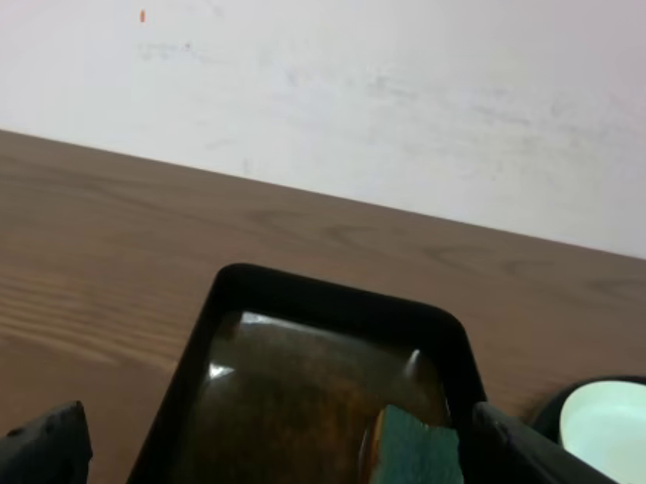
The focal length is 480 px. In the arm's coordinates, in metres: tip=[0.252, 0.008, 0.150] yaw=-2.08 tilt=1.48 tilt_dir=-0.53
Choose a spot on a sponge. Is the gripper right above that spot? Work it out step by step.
Sponge: at (412, 462)
Where the gripper would land: below the image
Gap right in the image ≈ 0.100 m
Gap up in the image ≈ 0.096 m
Image right, in the arm's axes = (cos(yaw), sin(yaw)) = (cos(-2.08), sin(-2.08)) = (-0.487, -0.873)
Image up, in the arm's axes = (-sin(yaw), cos(yaw)) = (0.873, -0.487)
Move = gap right × image right + gap up × image up = 0.100 × (-0.487, -0.873) + 0.096 × (0.873, -0.487) = (0.035, -0.134) m
Goal = tip + move = (0.252, 0.008) + (0.035, -0.134) = (0.287, -0.126) m
Distance to move = √(0.035² + (-0.134)²) = 0.138 m
Lined up (within 0.02 m)? 0.138 ≥ 0.02, so no
